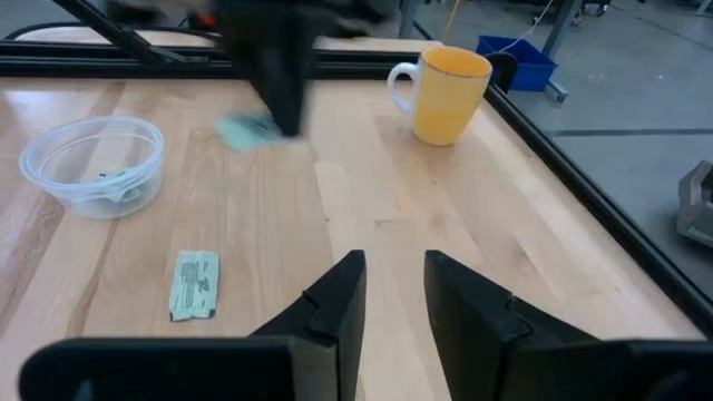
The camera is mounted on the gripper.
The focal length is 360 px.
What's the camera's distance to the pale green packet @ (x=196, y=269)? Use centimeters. 28.7 centimeters, roughly.
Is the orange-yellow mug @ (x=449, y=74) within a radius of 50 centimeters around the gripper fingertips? Yep
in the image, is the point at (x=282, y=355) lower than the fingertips Yep.
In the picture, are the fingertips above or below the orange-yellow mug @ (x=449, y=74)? In the picture, the fingertips are below the orange-yellow mug @ (x=449, y=74).
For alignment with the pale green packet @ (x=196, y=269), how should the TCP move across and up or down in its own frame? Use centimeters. The alignment correction needed for the pale green packet @ (x=196, y=269) in gripper coordinates is 14.0 centimeters left and 9.5 centimeters down.
